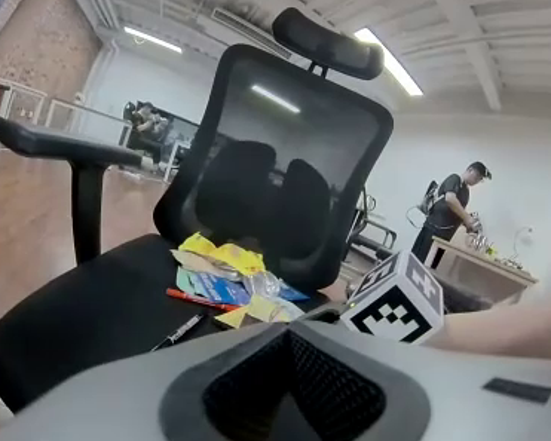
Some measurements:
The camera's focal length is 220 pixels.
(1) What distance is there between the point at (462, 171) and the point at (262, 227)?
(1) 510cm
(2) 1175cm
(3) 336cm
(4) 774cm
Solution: (3)
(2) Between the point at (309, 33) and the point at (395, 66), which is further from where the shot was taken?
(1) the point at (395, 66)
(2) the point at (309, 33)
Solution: (1)
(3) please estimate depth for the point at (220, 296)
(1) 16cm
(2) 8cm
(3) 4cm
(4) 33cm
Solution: (4)
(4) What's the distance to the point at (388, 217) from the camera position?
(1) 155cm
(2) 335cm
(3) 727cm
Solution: (2)
